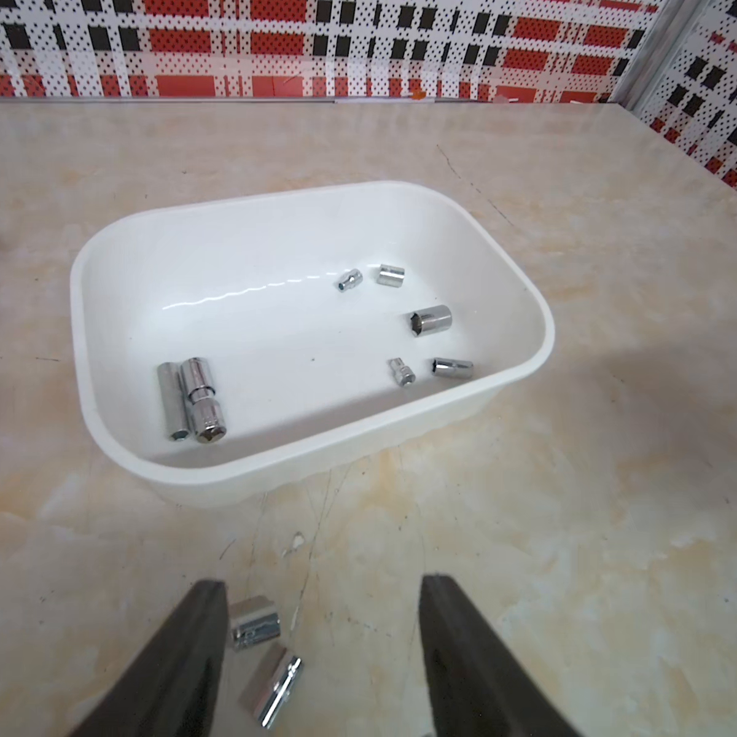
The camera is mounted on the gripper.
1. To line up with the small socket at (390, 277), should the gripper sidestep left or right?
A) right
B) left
A
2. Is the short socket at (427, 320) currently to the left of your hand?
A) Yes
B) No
B
